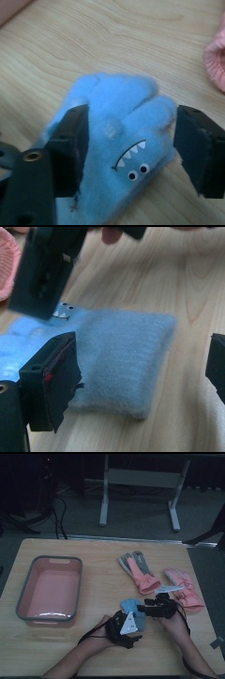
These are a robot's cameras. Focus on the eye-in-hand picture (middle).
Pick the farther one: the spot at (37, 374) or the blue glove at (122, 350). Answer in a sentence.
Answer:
When the spot at (37, 374) and the blue glove at (122, 350) are compared by camera distance, the farther is the blue glove at (122, 350).
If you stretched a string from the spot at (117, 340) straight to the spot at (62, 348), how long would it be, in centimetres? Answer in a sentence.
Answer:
The distance separating the spot at (117, 340) and the spot at (62, 348) is roughly 4.9 centimetres.
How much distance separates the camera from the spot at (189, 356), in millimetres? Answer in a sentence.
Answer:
The range from the camera to the spot at (189, 356) is 127 millimetres.
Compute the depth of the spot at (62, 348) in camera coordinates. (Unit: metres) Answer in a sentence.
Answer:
The spot at (62, 348) sits 0.083 metres from the camera.
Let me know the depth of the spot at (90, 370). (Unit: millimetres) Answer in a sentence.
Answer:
In camera coordinates, the spot at (90, 370) has a depth of 109 millimetres.
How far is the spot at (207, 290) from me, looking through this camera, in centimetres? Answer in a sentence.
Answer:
Looking through the camera, the spot at (207, 290) is about 15.3 centimetres away.
